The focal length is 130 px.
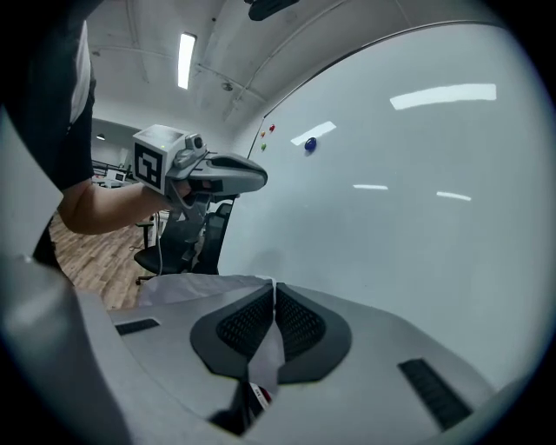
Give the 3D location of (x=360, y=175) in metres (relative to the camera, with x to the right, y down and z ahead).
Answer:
(0.111, -0.063, 0.157)

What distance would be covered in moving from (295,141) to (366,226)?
277 millimetres

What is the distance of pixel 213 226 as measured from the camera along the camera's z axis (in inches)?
54.50

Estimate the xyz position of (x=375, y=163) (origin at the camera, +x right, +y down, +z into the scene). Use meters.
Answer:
(0.126, -0.074, 0.140)

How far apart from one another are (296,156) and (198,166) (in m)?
0.216

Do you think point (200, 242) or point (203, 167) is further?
point (200, 242)

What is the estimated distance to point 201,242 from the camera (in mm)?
1300

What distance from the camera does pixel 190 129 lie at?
8.310 feet

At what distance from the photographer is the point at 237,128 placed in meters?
3.042

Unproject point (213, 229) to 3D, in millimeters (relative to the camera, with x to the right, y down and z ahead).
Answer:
(-732, 99, 1381)

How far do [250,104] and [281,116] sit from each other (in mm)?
2522

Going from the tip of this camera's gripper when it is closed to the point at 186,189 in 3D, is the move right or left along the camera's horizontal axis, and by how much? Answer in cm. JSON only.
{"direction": "left", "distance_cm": 12.9}

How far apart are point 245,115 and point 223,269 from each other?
322.7cm

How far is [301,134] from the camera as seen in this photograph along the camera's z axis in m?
0.288

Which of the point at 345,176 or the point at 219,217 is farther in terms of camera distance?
the point at 219,217

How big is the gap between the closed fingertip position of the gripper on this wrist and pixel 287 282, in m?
0.143

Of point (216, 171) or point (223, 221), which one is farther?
point (223, 221)

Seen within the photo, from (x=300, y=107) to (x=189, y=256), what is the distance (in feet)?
4.165

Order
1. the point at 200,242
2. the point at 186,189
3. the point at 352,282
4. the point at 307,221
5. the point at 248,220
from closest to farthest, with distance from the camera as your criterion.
the point at 352,282 < the point at 186,189 < the point at 307,221 < the point at 248,220 < the point at 200,242

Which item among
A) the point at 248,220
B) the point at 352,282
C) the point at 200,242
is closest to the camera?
the point at 352,282

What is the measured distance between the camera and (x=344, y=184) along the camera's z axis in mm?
176

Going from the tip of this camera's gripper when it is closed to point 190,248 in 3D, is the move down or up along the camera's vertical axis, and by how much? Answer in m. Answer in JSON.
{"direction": "down", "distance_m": 0.208}

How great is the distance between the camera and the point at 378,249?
124mm

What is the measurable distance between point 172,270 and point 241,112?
317.0 cm

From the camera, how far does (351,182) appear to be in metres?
0.167

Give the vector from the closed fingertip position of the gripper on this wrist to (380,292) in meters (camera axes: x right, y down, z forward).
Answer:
(0.116, 0.024, 0.003)

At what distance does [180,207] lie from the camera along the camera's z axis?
7.08 inches
